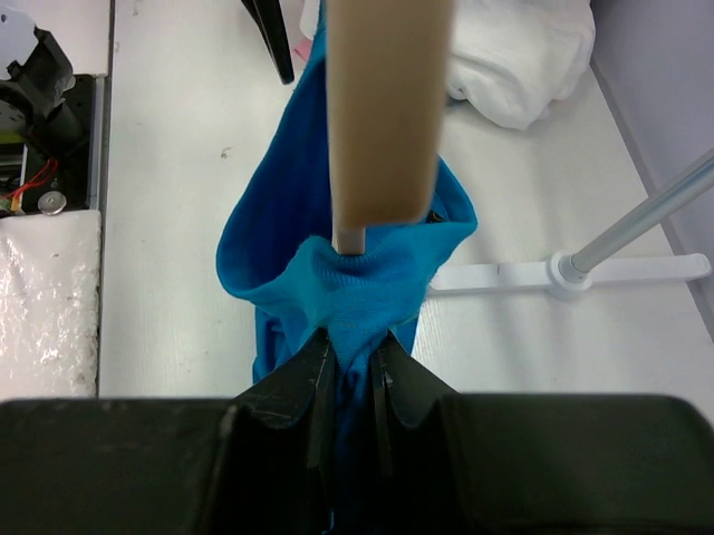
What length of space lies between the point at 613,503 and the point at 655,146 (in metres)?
0.741

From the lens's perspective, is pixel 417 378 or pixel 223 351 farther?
pixel 223 351

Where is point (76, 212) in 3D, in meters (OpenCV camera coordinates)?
(-0.318, -0.061, 0.500)

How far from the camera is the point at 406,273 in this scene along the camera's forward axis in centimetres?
11.3

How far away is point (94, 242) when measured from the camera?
492 millimetres

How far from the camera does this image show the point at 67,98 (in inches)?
21.79

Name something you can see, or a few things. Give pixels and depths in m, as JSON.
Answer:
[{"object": "t-shirt", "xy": [357, 290], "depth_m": 0.110}, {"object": "white garment", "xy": [524, 50], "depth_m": 0.570}]

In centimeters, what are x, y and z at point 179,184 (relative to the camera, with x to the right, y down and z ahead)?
(-21.1, -9.9, 53.1)

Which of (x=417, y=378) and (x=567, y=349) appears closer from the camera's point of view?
(x=417, y=378)

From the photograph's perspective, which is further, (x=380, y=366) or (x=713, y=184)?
(x=713, y=184)

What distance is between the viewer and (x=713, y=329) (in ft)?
1.768

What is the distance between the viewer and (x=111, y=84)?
0.576 metres

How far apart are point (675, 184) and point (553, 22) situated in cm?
36.8

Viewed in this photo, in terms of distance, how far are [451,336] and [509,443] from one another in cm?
48.3

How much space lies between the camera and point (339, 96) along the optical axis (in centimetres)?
7.3

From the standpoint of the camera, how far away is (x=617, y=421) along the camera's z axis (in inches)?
1.27

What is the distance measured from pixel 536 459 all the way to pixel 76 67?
28.41 inches

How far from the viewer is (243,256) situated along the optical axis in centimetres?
22.0
